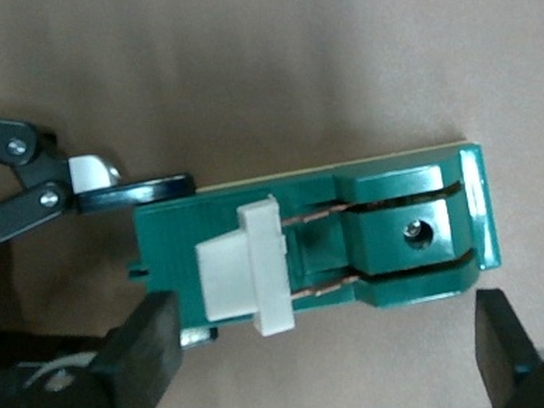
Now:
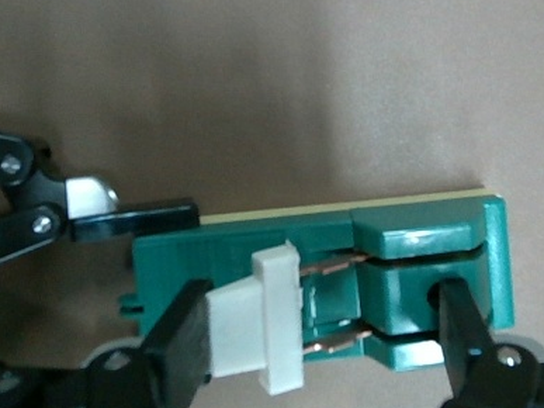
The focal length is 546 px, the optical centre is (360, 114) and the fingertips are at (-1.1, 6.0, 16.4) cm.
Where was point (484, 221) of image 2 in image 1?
[459, 164]
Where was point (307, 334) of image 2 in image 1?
[295, 280]
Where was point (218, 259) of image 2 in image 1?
[211, 219]
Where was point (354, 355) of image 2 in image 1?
[346, 300]
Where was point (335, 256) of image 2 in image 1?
[318, 208]
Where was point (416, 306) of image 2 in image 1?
[395, 245]
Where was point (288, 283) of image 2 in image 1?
[270, 231]
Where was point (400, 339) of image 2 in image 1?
[382, 278]
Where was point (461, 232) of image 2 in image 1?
[432, 172]
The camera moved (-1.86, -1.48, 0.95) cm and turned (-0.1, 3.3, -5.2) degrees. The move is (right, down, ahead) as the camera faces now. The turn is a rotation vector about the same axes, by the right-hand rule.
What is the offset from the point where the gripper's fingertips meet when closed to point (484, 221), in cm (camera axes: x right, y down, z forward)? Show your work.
Match in image 1: (459, 164)
Lens distortion: small
With the camera's turn undone = (459, 164) rotated by (0.1, -3.3, 5.2) degrees = (422, 170)
Parallax in x = 422 - 484 = -62 px
Pixels from centre = 422 - 360 = 62 px
Depth = (focal length * move right - pixels from centre * move ahead) / parallax = (546 * (-1.86) - 62 * 0.95) / (-62) = (-1015.56 - 58.9) / (-62) = -1074.46 / (-62) = 17.3 cm
Right of the camera = (x - centre x) * depth / focal length = (484 - 360) * 17.3 / 546 = 3.9 cm
Down from the camera = (y - centre y) * depth / focal length = (221 - 114) * 17.3 / 546 = 3.4 cm
Offset = (right, down, depth) - fingertips = (3.9, 3.4, 17.3) - (-1.1, 6.0, 16.4) = (5.0, -2.6, 0.9) cm
Would the fingertips close on that exact spot? no
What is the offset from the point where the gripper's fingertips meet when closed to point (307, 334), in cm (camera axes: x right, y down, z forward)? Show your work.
Match in image 1: (295, 280)
Lens distortion: small
With the camera's turn undone = (295, 280) rotated by (0.1, -3.3, 5.2) degrees = (248, 272)
Parallax in y = 272 - 334 = -62 px
Pixels from centre = 272 - 114 = 158 px
Depth = (focal length * move down - pixels from centre * move ahead) / parallax = (546 * (-1.48) - 158 * 0.95) / (-62) = (-808.08 - 150.1) / (-62) = -958.18 / (-62) = 15.5 cm
Right of the camera = (x - centre x) * depth / focal length = (307 - 360) * 15.5 / 546 = -1.5 cm
Down from the camera = (y - centre y) * depth / focal length = (334 - 114) * 15.5 / 546 = 6.2 cm
Offset = (right, down, depth) - fingertips = (-1.5, 6.2, 15.5) - (-1.1, 6.0, 16.4) = (-0.4, 0.2, -0.9) cm
Would the fingertips close on that exact spot? yes
